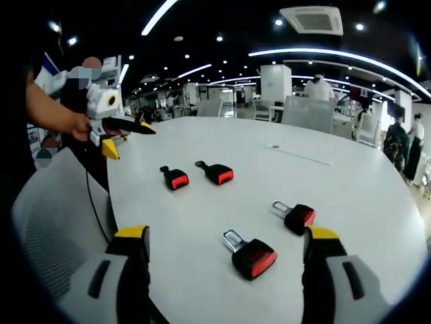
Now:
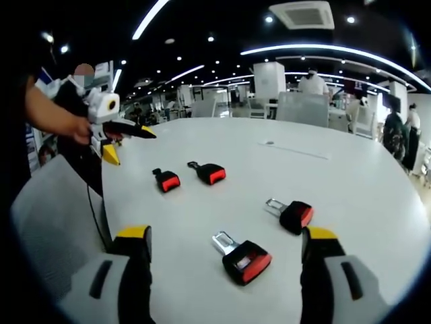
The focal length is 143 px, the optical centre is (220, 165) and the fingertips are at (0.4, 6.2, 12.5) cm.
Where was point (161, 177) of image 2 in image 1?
[171, 175]
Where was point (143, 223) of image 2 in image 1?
[144, 222]
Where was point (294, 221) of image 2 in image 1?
[298, 222]
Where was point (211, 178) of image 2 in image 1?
[219, 178]
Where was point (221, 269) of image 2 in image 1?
[230, 266]
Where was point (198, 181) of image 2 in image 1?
[206, 181]
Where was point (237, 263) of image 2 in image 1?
[246, 260]
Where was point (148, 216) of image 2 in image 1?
[156, 213]
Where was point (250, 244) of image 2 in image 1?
[257, 242]
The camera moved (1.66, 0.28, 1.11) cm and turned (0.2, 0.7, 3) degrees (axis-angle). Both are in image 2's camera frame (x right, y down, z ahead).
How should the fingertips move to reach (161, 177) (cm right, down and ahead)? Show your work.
Match in image 1: (171, 175)
Lens distortion: small
Without the rotation = (171, 175) rotated by (-0.2, -0.7, -3) degrees = (170, 178)
Parallax in x = 170 - 161 = 9 px, too small to triangulate
Depth ~ 32.8 cm
Right of the camera ~ -14.3 cm
Down from the camera ~ 3.0 cm
Offset = (right, down, depth) - fingertips = (-14.3, 3.0, 32.8) - (0.4, 6.2, 12.5) = (-14.7, -3.2, 20.3) cm
Between the fingers? no
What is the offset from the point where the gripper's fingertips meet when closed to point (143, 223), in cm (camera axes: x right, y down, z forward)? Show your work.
Match in image 1: (144, 222)
Lens distortion: too large to triangulate
Depth ~ 23.2 cm
Right of the camera ~ -14.9 cm
Down from the camera ~ 11.1 cm
Offset = (right, down, depth) - fingertips = (-14.9, 11.1, 23.2) - (0.4, 6.2, 12.5) = (-15.3, 4.9, 10.7) cm
Between the fingers? no
